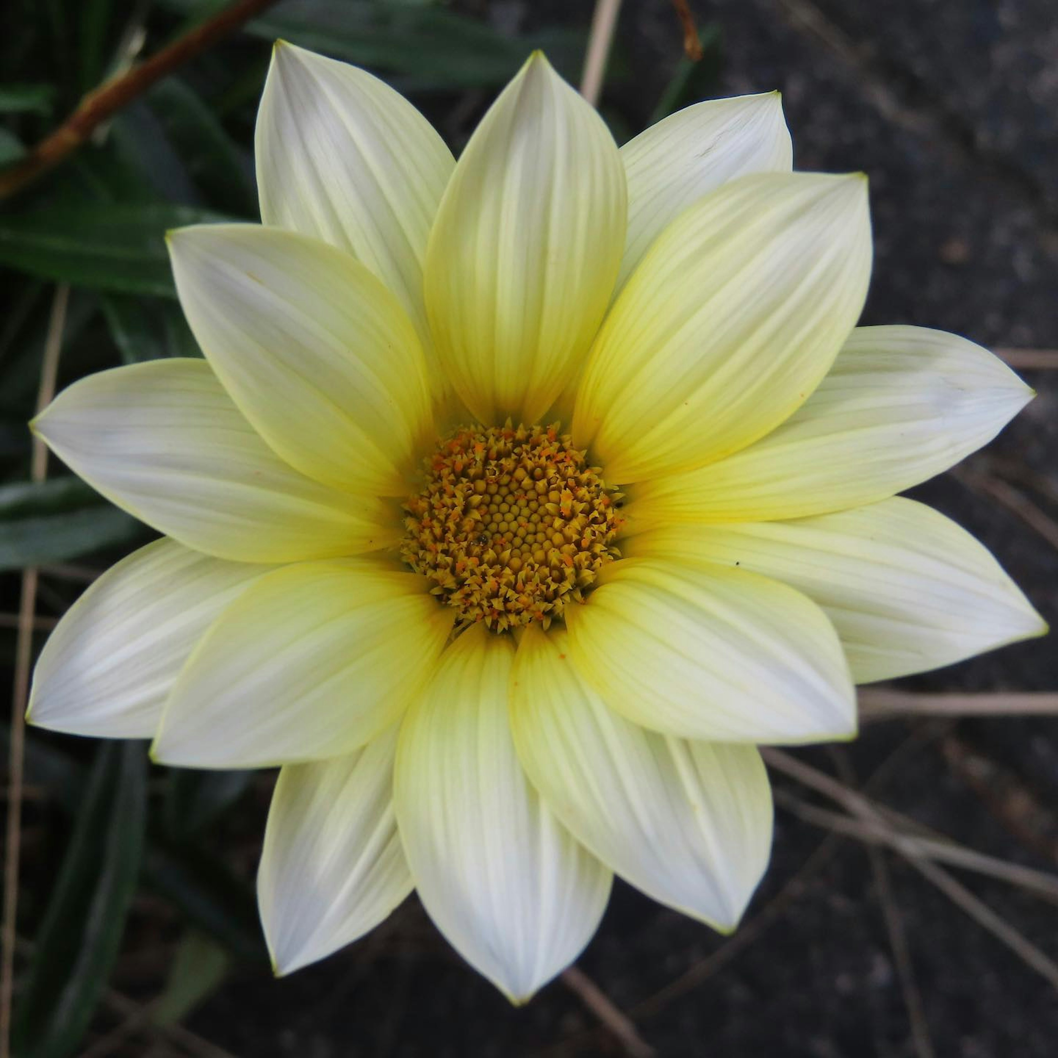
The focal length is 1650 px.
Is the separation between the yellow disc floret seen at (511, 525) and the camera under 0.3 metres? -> Yes.
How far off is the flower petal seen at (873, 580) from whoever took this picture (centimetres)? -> 12.2 centimetres.
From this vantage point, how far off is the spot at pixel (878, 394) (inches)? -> 4.9 inches.
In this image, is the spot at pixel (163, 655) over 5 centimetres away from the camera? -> Yes.
